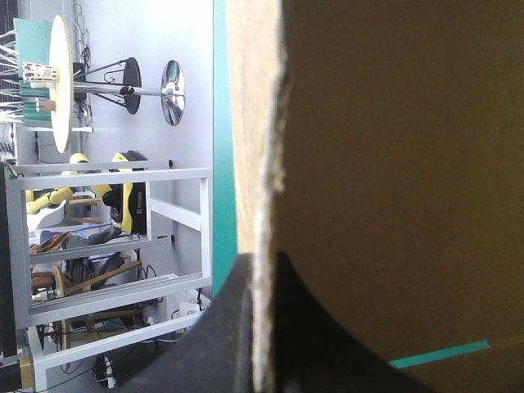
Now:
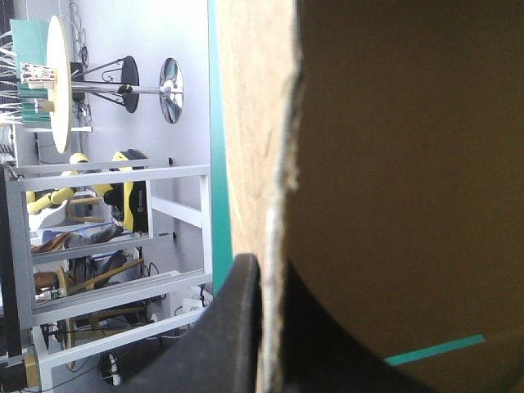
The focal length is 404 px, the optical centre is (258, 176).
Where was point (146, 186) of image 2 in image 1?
[145, 187]
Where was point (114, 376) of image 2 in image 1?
[109, 378]
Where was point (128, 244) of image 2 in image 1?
[126, 246]
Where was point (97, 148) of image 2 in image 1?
[98, 149]
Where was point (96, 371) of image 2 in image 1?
[91, 373]
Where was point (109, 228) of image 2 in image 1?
[107, 229]
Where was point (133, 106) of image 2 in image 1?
[134, 107]
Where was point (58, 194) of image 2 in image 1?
[57, 194]
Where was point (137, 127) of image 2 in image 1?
[137, 128]
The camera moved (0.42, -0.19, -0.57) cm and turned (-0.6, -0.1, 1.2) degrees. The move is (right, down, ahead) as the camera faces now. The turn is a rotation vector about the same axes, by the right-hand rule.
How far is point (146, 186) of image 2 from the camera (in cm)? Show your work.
Same point in image 1: (145, 187)
Lens distortion: small
Without the rotation = (145, 187) rotated by (0.6, 0.1, -1.2) degrees = (146, 185)
Shift in y = 185 − 186 = -1 px, too small to triangulate
Depth by eye ≈ 314.3 cm
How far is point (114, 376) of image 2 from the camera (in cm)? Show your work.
Same point in image 1: (109, 378)
Lens distortion: small
Without the rotation = (109, 378) rotated by (0.6, 0.1, -1.2) degrees = (115, 376)
Shift in x = 115 − 114 = 1 px, too small to triangulate
Depth by eye ≈ 197.8 cm
